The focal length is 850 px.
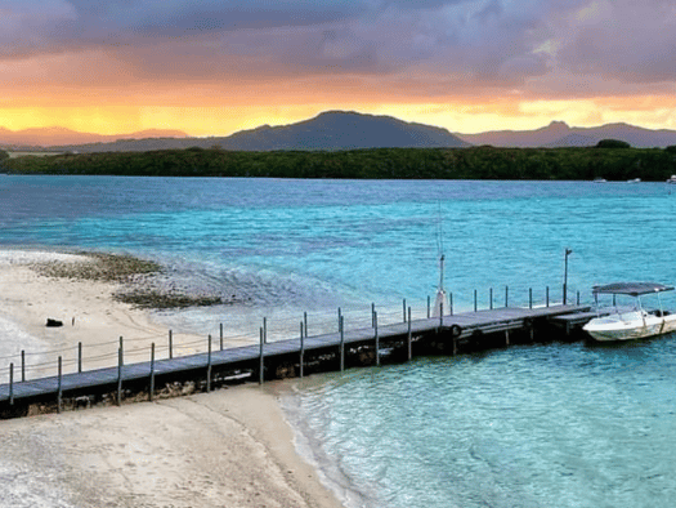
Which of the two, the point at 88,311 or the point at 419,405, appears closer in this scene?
the point at 419,405

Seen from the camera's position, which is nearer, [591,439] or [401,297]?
[591,439]

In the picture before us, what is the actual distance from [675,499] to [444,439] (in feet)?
22.8

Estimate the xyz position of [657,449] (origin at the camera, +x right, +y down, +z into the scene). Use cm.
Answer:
(961, 587, 2613)

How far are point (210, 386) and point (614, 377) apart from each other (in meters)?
16.5

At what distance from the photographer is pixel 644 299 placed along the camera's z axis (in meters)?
55.2

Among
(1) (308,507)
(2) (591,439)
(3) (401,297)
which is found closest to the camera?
(1) (308,507)

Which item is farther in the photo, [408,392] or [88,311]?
[88,311]

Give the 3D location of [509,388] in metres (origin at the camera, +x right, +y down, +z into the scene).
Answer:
(6.63, 5.20, 33.36)

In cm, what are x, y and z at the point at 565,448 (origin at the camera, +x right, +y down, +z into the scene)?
(684, 582, 2599)

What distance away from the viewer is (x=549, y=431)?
2767cm

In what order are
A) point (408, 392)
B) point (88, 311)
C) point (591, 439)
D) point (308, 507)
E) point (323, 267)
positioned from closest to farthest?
point (308, 507) < point (591, 439) < point (408, 392) < point (88, 311) < point (323, 267)

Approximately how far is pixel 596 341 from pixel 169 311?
2283cm

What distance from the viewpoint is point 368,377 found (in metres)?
34.9

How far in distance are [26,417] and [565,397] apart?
18989 mm

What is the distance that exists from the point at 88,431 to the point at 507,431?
1306 centimetres

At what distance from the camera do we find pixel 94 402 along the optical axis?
28516 millimetres

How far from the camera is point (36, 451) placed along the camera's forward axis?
75.2ft

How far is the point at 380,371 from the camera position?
35941mm

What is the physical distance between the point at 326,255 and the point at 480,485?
188ft

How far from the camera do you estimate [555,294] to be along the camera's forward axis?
58.4 metres

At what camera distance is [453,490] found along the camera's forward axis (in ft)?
73.2

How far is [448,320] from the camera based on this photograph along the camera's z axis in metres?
40.8
